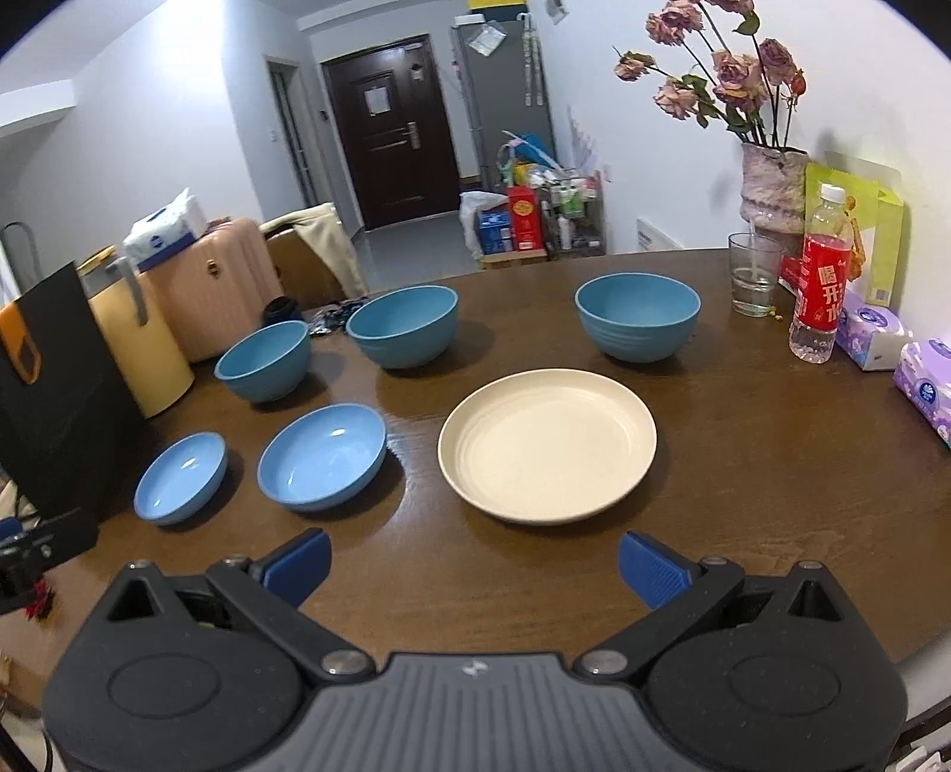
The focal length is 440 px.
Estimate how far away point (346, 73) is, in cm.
345.7
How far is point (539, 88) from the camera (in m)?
2.386
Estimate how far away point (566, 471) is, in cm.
39.0
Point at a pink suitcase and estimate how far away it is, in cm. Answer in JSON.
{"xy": [213, 290], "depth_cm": 66.6}
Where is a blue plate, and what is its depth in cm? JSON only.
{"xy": [331, 451], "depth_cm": 47.1}
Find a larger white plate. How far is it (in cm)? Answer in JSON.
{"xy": [542, 446], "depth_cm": 41.8}
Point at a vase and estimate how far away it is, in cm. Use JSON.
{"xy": [774, 175], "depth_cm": 51.0}
